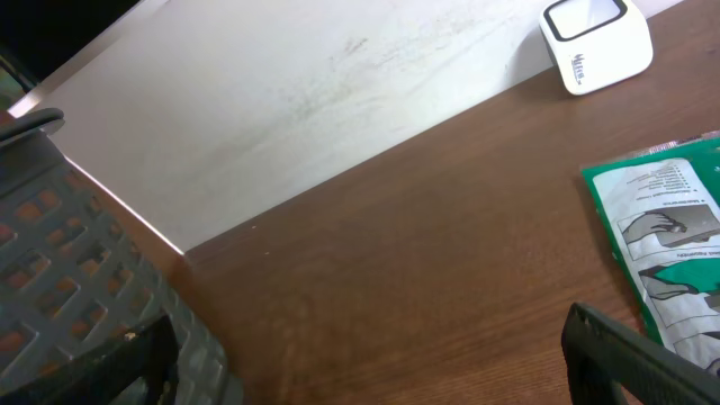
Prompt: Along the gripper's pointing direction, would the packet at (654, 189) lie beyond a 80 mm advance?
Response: yes

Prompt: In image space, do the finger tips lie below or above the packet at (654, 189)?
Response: below

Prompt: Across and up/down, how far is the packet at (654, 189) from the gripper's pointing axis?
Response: right 21.4 cm, then down 3.5 cm

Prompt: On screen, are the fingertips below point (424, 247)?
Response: yes

